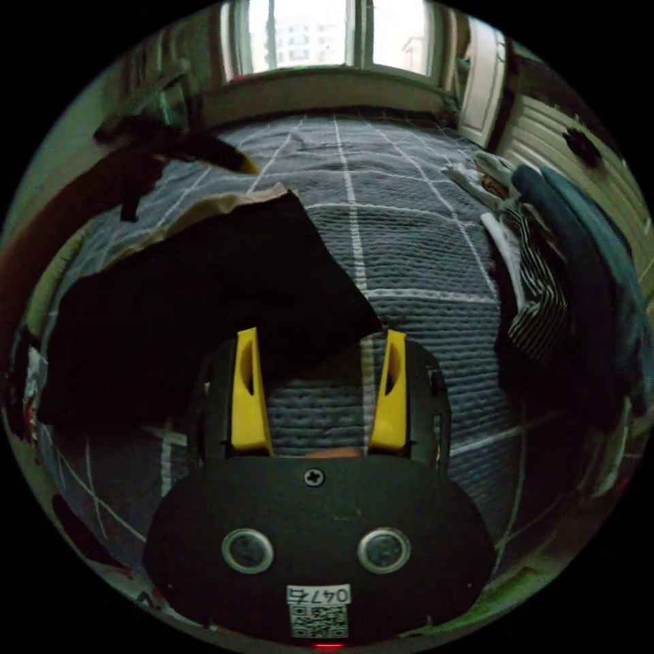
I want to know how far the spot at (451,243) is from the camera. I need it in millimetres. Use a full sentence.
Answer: The distance between the lens and the spot at (451,243) is 269mm.
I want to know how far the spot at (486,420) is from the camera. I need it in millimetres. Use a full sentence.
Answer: The distance between the lens and the spot at (486,420) is 164mm.
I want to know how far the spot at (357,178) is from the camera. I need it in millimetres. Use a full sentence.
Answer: The distance between the lens and the spot at (357,178) is 356mm.
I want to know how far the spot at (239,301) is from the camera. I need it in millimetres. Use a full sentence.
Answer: The distance between the lens and the spot at (239,301) is 224mm.
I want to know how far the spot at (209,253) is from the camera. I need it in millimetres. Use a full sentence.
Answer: The distance between the lens and the spot at (209,253) is 256mm.
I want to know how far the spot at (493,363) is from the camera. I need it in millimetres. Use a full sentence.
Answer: The distance between the lens and the spot at (493,363) is 190mm.
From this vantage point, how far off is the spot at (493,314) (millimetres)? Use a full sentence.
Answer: The spot at (493,314) appears at a camera distance of 216mm.
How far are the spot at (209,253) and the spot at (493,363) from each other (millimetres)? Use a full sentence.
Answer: The spot at (209,253) and the spot at (493,363) are 439mm apart.
